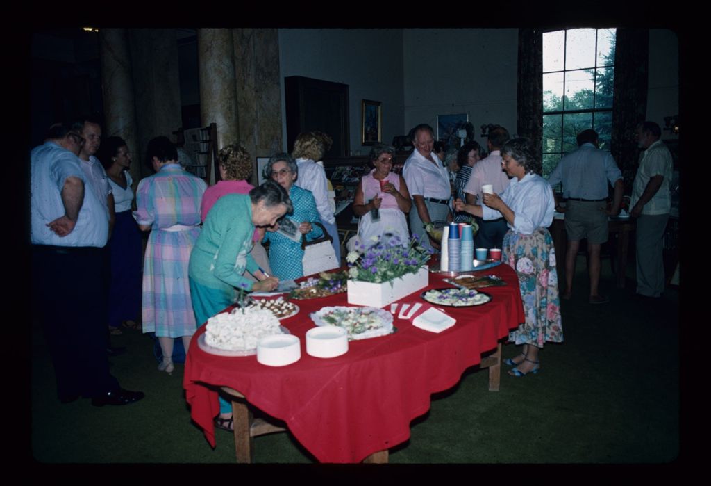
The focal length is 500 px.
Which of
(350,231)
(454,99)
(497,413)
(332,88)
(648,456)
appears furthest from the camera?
(454,99)

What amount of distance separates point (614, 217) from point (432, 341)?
16.9 ft

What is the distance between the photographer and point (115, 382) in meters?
3.49

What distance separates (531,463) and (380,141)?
28.7ft

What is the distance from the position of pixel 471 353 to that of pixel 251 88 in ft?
19.1

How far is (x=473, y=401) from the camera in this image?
3389mm

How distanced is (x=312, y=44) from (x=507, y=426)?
7167 millimetres

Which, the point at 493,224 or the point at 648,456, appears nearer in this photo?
the point at 648,456

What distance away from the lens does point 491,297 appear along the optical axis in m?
2.76

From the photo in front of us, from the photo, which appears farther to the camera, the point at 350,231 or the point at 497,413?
the point at 350,231

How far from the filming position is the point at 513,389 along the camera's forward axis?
3557 mm

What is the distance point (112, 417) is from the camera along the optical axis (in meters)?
3.29

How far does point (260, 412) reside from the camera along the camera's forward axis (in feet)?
9.30

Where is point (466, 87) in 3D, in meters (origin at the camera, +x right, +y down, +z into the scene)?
(2.48, -3.46, 11.03)

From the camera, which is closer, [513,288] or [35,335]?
[513,288]

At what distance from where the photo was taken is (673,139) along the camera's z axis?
8867 millimetres

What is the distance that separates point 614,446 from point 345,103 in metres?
7.81

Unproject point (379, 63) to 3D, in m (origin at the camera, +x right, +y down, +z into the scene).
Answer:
(0.51, -3.84, 10.66)

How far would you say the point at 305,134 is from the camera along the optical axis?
434cm

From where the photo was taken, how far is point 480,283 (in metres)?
3.03

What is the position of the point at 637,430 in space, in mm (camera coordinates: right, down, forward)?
(1692, 1123, 2984)

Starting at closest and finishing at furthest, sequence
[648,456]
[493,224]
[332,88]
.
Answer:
[648,456] → [493,224] → [332,88]

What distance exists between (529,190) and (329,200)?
6.54 feet
